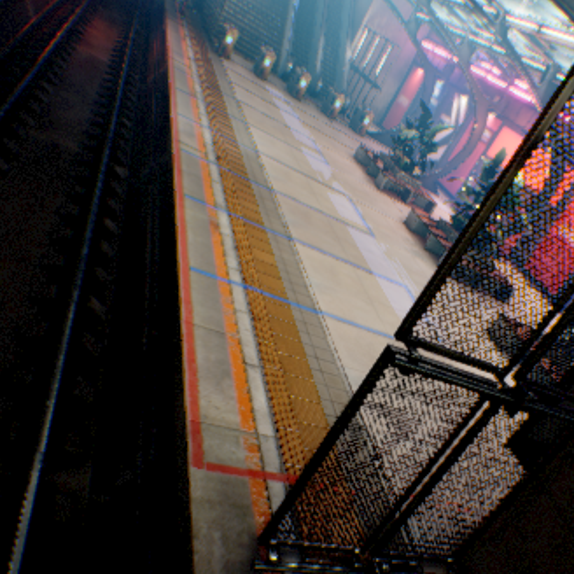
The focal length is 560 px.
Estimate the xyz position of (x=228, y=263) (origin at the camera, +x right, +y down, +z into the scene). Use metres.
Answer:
(-0.96, -0.35, 10.20)

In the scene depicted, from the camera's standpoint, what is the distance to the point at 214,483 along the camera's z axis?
5.58 m

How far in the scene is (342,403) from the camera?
7912mm

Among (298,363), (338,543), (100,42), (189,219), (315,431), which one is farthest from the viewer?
(100,42)

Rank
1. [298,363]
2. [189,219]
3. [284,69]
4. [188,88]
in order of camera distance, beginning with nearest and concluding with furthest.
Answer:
1. [298,363]
2. [189,219]
3. [188,88]
4. [284,69]

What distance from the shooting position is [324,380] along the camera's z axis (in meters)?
8.24

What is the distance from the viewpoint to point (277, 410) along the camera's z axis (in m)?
7.07

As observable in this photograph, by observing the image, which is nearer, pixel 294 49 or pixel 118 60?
pixel 118 60

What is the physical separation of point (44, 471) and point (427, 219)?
1563cm

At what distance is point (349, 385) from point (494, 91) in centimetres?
2655

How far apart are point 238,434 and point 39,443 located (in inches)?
80.6

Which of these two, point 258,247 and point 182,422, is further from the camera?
point 258,247

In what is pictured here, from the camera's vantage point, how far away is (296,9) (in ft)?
124

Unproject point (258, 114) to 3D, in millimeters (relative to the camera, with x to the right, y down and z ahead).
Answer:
(-901, -6313, 22816)

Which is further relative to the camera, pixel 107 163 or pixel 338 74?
pixel 338 74

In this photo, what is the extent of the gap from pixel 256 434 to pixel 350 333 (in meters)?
3.92

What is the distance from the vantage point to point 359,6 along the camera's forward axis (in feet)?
134

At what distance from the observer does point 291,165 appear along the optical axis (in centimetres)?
1863

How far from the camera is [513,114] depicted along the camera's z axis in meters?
27.8

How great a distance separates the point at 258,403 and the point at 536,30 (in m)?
15.2

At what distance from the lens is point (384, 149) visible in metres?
33.8

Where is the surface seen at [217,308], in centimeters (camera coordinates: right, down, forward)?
(-98, 37, 869)

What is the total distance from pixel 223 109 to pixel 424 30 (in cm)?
2490
